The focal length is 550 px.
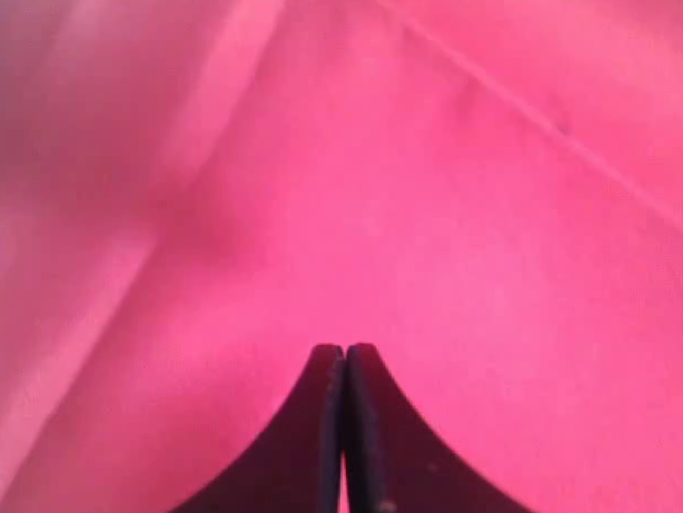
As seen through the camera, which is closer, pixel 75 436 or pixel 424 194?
pixel 424 194

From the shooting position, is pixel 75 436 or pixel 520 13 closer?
pixel 520 13

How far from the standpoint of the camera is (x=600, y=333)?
14.4 centimetres

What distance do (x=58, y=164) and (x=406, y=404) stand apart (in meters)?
0.144

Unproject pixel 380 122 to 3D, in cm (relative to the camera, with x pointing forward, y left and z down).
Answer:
(15.0, -1.1, -3.7)

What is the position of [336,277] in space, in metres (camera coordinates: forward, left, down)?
(0.159, 0.001, 0.006)

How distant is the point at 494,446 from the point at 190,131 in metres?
0.126

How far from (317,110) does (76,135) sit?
0.261 ft

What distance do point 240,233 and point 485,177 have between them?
0.073 meters

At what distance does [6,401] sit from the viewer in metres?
0.195

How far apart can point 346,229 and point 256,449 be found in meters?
0.086

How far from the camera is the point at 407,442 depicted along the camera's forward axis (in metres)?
0.080

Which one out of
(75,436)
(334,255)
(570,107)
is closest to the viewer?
(570,107)

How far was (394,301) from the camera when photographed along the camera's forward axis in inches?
6.14

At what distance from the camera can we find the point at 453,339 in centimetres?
15.3

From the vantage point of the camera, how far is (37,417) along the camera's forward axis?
193 millimetres

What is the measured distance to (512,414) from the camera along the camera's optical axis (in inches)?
5.98

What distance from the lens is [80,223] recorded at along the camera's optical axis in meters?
0.178

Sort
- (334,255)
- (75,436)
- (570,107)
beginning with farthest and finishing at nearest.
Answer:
(75,436) → (334,255) → (570,107)

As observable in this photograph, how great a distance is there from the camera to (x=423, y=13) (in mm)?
142

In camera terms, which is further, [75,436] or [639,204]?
[75,436]

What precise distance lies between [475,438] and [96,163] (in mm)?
141

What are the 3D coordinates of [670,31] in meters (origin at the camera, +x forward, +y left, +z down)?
(0.128, -0.077, -0.053)
